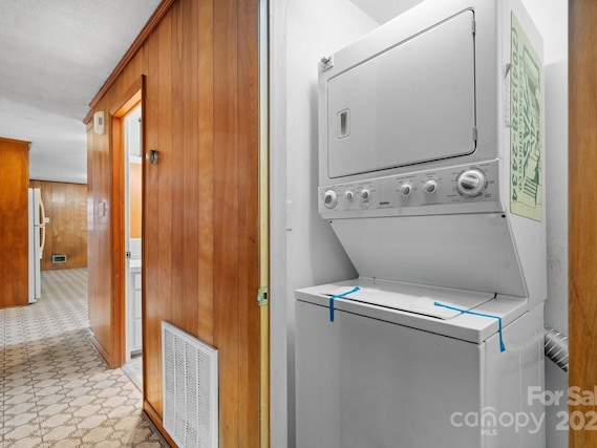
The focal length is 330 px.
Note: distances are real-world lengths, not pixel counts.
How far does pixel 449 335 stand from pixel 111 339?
9.63 ft

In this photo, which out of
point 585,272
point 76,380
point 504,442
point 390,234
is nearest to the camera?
point 585,272

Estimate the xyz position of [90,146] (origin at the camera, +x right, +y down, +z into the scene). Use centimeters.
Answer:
(-219, -82, 345)

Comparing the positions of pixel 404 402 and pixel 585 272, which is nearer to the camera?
pixel 585 272

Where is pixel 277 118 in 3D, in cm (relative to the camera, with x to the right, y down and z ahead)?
(-8, -40, 124)

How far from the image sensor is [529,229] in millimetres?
1109

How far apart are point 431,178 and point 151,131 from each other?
174cm

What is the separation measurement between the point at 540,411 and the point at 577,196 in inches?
46.6

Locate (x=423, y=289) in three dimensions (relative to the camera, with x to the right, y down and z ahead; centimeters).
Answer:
(49, 25, 127)

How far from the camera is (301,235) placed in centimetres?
152

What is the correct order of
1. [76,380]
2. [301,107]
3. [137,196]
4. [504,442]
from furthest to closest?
[137,196], [76,380], [301,107], [504,442]

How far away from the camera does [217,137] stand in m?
1.43

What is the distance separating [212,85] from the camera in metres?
1.47

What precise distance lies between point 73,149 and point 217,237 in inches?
199

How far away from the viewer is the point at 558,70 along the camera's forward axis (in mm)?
1343

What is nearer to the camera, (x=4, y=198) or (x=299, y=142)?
(x=299, y=142)

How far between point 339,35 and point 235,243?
122 centimetres

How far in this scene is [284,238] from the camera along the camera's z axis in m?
1.28

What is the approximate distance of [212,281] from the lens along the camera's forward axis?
147 cm

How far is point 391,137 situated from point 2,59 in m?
2.90

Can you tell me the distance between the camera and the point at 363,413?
3.57ft

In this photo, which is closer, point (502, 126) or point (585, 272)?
point (585, 272)

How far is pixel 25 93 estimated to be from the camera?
3.00 m
